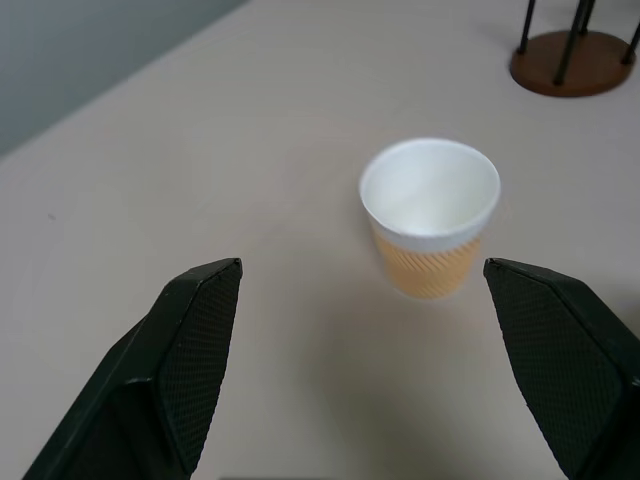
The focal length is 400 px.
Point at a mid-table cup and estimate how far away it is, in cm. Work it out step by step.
Location: (430, 215)
Edges: (391, 280), (450, 141)
Apparent span = √((450 − 391)² + (280 − 141)²) = 151 px
Actual span ≈ 9.2 cm
Distance = focal length × actual span ÷ apparent span = 400 × 9.2 ÷ 151 = 24.4 cm
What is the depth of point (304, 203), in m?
0.33
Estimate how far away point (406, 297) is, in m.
0.26
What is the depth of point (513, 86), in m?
0.37
